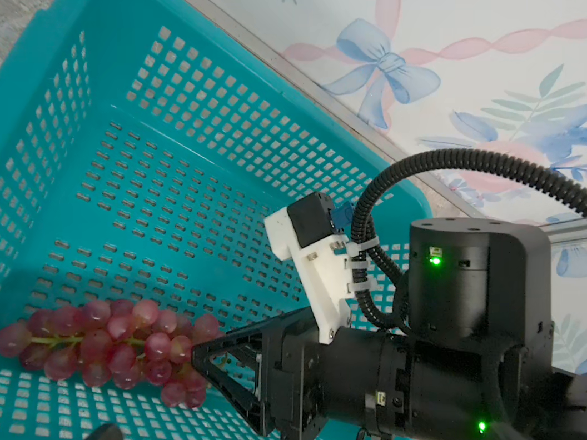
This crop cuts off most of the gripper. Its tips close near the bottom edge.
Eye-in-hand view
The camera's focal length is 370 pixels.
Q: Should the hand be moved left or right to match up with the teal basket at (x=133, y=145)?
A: left
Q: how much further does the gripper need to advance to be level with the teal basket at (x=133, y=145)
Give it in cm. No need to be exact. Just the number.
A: 24
